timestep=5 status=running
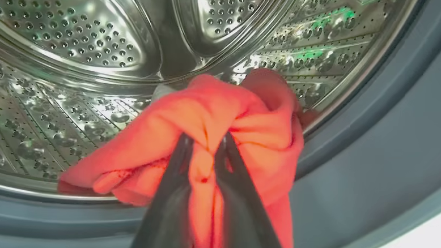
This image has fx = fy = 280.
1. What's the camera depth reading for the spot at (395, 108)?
Estimated at 13.8 centimetres.
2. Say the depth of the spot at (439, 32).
I'd say 11.5 centimetres.
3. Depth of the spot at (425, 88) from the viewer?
Roughly 12.6 centimetres.
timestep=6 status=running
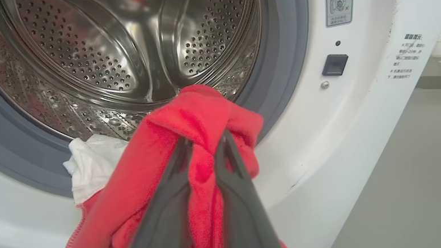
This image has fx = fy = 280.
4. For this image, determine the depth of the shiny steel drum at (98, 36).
The shiny steel drum at (98, 36) sits about 57.7 centimetres away.
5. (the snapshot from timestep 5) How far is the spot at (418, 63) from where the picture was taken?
12.5 centimetres or so.
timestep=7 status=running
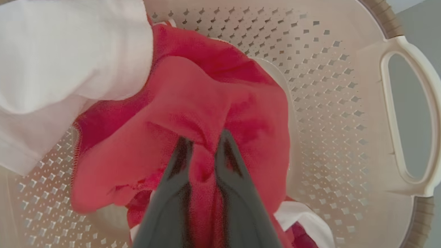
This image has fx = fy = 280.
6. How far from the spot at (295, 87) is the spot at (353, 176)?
That's roughly 9.0 centimetres.
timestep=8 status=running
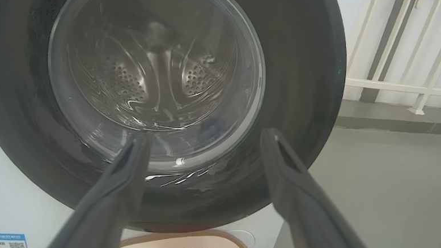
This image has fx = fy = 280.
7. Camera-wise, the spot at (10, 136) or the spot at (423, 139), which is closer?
It's the spot at (10, 136).
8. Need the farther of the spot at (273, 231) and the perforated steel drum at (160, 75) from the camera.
It's the spot at (273, 231).
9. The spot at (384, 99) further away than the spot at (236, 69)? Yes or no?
yes
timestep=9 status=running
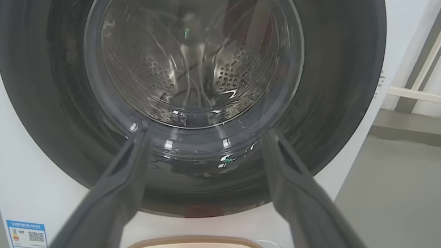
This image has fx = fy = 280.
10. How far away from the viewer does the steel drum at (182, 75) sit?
I'd estimate 44.7 centimetres.
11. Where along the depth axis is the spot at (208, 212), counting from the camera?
The spot at (208, 212) sits about 47.7 centimetres away.
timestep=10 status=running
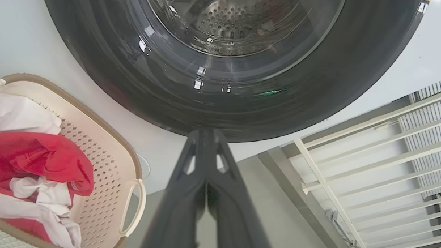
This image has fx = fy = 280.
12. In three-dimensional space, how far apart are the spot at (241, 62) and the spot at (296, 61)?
It comes to 9.5 centimetres.
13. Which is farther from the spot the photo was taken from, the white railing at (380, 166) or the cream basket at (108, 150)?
The white railing is the farther one.
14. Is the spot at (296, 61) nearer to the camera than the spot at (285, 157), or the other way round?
Looks like the spot at (296, 61).
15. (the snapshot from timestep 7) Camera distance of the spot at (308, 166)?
About 25.3 centimetres.
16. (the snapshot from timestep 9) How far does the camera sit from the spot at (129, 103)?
It's about 44.8 centimetres away.
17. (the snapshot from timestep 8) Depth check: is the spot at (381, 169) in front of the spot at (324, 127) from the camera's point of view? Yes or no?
no
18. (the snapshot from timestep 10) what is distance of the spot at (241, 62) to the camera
Estimated at 48.3 centimetres.
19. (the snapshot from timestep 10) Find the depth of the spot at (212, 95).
47.3 centimetres from the camera.
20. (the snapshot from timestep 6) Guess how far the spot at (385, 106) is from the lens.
About 31.7 centimetres from the camera.
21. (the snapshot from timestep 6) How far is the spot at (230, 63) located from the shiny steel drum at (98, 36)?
roughly 30.0 centimetres
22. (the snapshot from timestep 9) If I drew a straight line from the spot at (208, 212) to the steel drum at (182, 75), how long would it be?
23.8 centimetres or so.
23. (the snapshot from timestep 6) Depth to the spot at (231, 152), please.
Roughly 9.0 centimetres.
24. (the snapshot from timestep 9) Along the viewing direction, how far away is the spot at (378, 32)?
I'd say 35.5 centimetres.
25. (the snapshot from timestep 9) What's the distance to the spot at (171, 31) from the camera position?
Roughly 41.0 centimetres.
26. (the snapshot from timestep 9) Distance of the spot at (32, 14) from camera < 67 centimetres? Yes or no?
yes
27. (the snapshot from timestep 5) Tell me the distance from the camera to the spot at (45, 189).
The spot at (45, 189) sits about 20.9 centimetres away.
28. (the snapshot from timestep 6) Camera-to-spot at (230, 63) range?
It's 63.6 centimetres away.
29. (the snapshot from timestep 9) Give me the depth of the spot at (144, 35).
I'd say 40.7 centimetres.
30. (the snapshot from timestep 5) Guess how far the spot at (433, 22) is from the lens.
It's about 11.5 centimetres away.
